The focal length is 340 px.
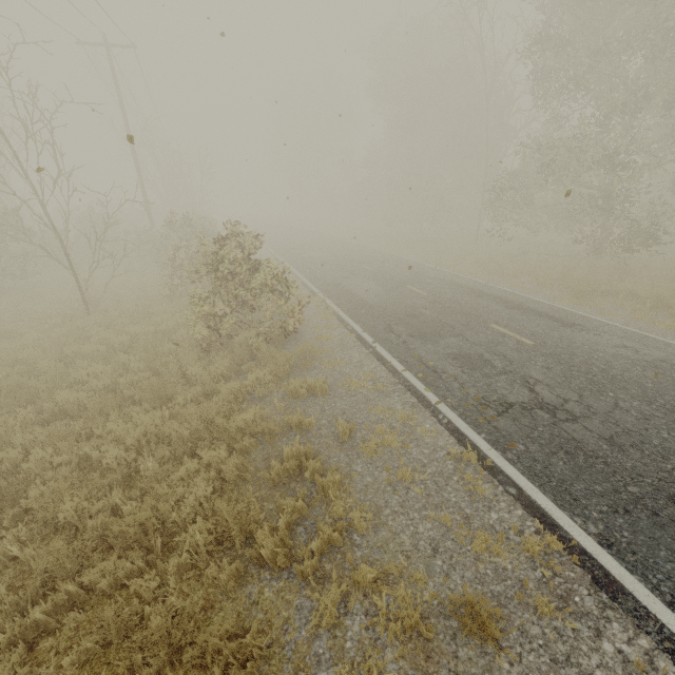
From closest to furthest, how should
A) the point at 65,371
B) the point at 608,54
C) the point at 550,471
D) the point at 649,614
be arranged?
the point at 649,614 < the point at 550,471 < the point at 65,371 < the point at 608,54

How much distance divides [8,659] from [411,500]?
14.7ft

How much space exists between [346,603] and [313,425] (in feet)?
9.29

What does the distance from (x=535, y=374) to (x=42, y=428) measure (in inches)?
388

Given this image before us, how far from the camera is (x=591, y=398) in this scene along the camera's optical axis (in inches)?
253

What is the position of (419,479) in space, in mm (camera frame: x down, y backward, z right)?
(2141, -5094, 1234)

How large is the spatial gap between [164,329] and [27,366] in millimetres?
3480

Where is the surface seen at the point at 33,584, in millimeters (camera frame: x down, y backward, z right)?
(2684, -3662, -3302)

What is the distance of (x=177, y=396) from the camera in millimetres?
7078

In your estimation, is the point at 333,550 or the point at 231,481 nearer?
the point at 333,550

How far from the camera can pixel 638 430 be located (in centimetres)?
554

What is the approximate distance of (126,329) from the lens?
403 inches

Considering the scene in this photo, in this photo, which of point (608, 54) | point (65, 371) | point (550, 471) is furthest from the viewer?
point (608, 54)

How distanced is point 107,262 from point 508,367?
2507 centimetres

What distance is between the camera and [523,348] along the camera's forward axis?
333 inches

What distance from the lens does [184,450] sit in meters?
5.83

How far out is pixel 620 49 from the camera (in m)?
13.2

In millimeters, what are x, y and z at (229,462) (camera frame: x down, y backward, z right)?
(1944, -5250, -1682)

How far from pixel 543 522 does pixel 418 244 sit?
2373 cm

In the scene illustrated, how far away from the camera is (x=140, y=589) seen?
3.96 m

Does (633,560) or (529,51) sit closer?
(633,560)

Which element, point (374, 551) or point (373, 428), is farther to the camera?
point (373, 428)

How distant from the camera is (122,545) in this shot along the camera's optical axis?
416 centimetres
